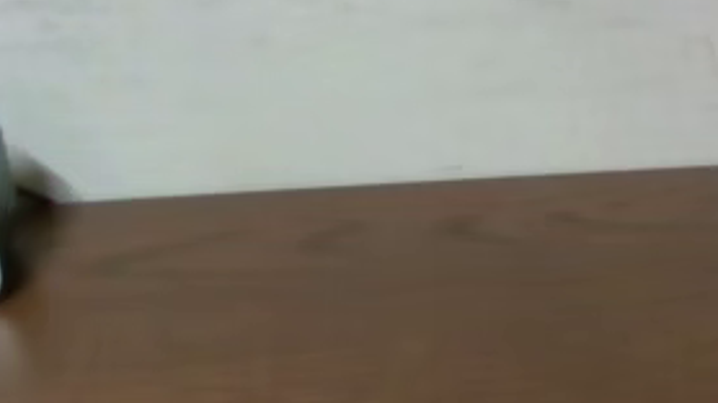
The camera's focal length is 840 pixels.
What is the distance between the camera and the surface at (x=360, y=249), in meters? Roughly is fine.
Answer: Approximately 0.53 meters.
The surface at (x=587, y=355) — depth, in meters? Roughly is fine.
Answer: Approximately 0.41 meters.
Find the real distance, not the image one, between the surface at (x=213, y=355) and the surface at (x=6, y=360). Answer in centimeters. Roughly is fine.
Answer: Approximately 11 centimeters.
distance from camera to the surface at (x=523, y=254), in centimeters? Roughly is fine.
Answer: Approximately 51 centimeters.
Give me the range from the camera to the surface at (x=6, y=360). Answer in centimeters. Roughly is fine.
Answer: Approximately 44 centimeters.
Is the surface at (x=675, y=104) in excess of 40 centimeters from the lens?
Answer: Yes.
